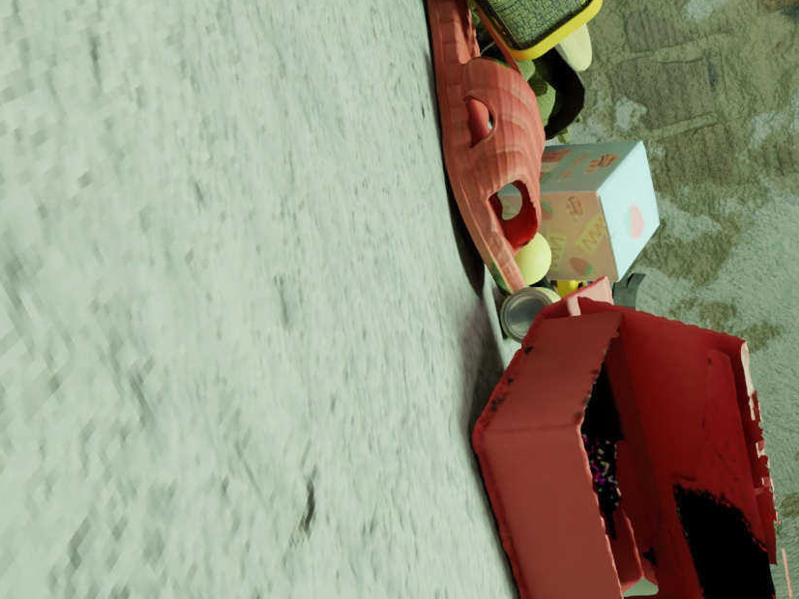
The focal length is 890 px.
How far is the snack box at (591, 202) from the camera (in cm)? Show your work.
Opposite edges: (594, 142), (594, 280)
Real span ≈ 10.7 cm
Span in pixels = 280 − 142 = 138 px
Depth = focal length × real span ÷ span in pixels = 890 × 10.7 ÷ 138 = 69.0 cm
